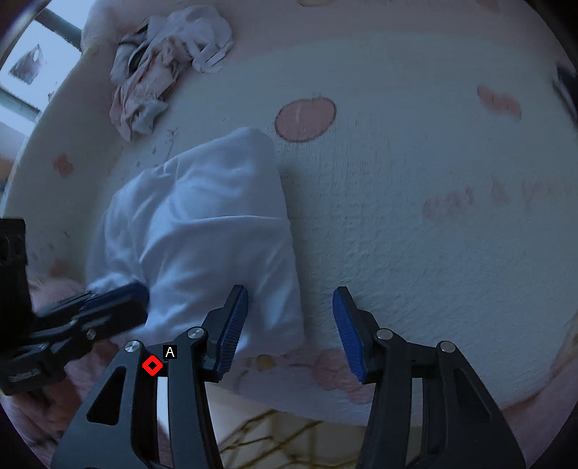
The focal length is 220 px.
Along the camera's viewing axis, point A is 6.5 centimeters out.
